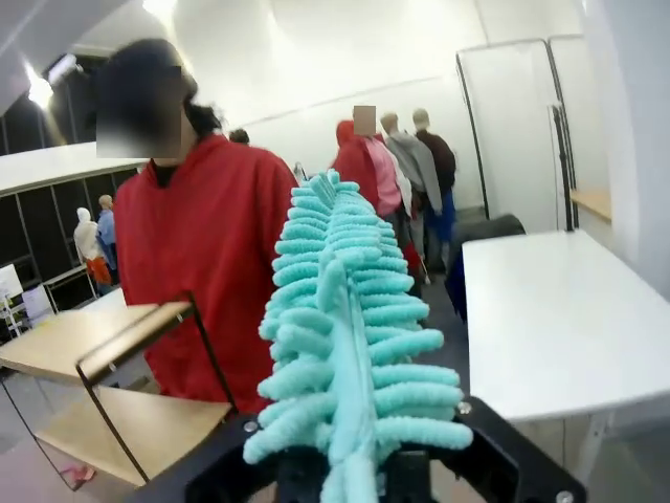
Determine whether the spot at <157, 27> is positioned farther from the camera than the spot at <506, 232>. Write 1 for yes and 0 for no.
Answer:
1
What's the z-distance of the spot at <641, 348> from the camera, in m? Number only.
Answer:
0.61
Report the depth difference of the spot at <414, 71> with respect to the spot at <508, 127>. Give it in m. Number only.
Answer:
1.16
From where this photo was taken, how far away is the spot at <520, 189>, in m? Number only.
Answer:
3.30
How long would a straight line from the spot at <506, 232> to the spot at <118, 413> be, in m? Number only.
Answer:
2.11
distance from the spot at <508, 127> to the spot at <414, 71>, in m? Number only.
Answer:
1.74
Looking at this photo, what's the depth of the spot at <118, 413>, in m? Number only.
Answer:
0.56
